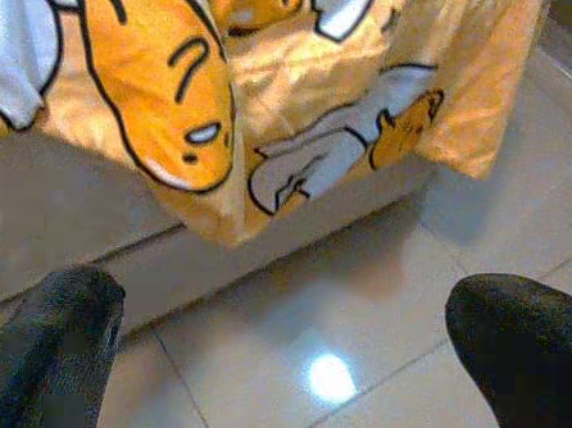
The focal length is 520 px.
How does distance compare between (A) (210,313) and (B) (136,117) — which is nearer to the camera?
(B) (136,117)

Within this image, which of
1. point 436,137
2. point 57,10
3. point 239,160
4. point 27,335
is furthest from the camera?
point 436,137

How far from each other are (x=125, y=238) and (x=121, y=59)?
0.255 metres

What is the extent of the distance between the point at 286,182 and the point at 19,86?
28.1cm

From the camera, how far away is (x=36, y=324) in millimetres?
71

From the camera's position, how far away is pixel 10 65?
1.099 feet

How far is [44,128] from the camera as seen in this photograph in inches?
14.44

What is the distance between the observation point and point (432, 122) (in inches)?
28.14

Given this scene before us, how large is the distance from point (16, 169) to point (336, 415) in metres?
0.589

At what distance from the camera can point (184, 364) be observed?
2.577 ft

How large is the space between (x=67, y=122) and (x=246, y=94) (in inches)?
5.87

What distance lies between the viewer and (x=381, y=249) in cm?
94.5

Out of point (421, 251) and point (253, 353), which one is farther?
point (421, 251)

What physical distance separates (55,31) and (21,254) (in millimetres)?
233

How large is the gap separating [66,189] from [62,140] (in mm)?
86

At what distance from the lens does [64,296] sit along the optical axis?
3.19 inches

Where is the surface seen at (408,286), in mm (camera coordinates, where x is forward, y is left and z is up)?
(915, -210, -128)

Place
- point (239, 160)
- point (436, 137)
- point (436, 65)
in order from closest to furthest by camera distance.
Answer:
1. point (239, 160)
2. point (436, 65)
3. point (436, 137)

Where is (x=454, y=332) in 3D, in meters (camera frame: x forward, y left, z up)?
(0.103, -0.033, -0.023)

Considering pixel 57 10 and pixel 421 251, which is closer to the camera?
pixel 57 10

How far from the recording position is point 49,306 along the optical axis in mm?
77

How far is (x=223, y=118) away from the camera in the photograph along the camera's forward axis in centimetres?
37.2

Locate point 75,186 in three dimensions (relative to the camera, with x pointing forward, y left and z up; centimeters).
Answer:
(44.8, 18.5, 2.3)
